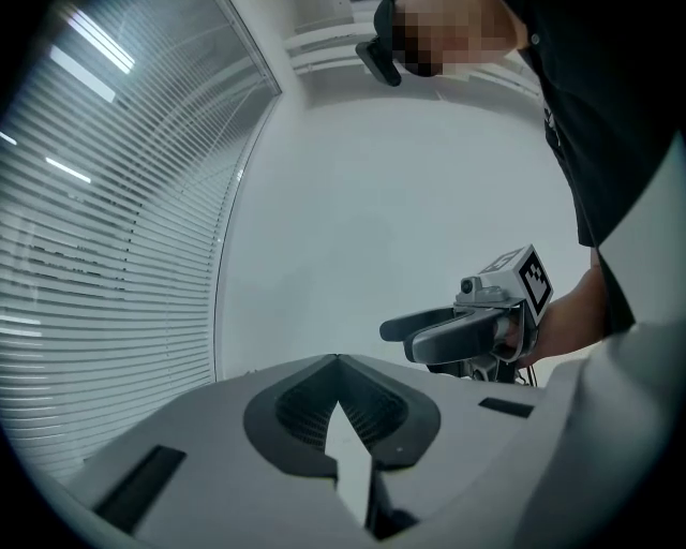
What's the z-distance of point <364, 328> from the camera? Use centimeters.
50.3 cm

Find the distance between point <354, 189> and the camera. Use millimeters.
573 mm

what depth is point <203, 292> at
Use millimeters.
456 mm

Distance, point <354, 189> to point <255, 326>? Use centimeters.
64.5 cm

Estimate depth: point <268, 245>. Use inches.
23.6 in

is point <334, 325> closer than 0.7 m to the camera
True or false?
true

